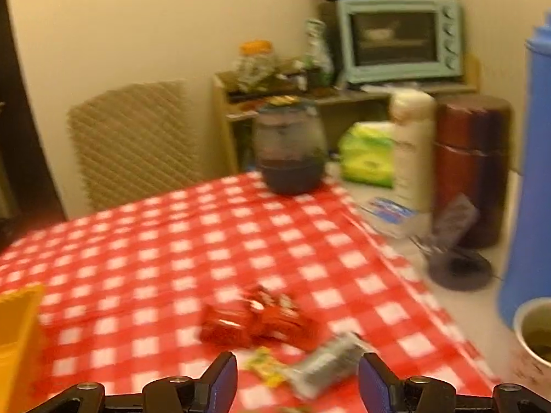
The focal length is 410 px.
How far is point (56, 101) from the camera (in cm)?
131.4
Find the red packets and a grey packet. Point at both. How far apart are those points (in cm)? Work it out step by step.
Red packets: pixel (260, 317), depth: about 43.8 cm
Grey packet: pixel (326, 364), depth: about 37.1 cm
Difference in the image plane: about 7.5 cm
Depth difference = 43.8 - 37.1 = 6.7 cm
Straight-line distance = sqrt(difference in the image plane^2 + depth difference^2) = sqrt(7.5^2 + 6.7^2) = 10.1 cm
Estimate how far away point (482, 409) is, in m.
0.083
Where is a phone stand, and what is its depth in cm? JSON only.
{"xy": [458, 263], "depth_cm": 50.2}
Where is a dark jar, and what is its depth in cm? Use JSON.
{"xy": [291, 148], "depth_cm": 68.4}
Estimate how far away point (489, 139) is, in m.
0.450
